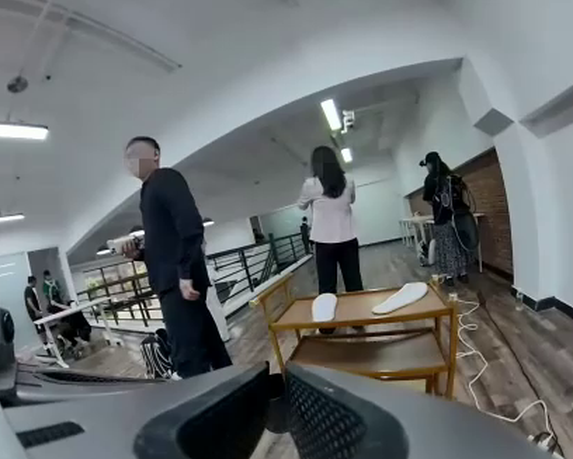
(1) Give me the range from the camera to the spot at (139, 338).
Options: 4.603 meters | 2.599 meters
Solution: 2.599 meters
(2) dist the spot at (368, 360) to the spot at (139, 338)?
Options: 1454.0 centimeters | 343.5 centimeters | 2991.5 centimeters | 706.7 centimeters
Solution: 343.5 centimeters
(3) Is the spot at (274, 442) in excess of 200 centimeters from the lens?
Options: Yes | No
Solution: No
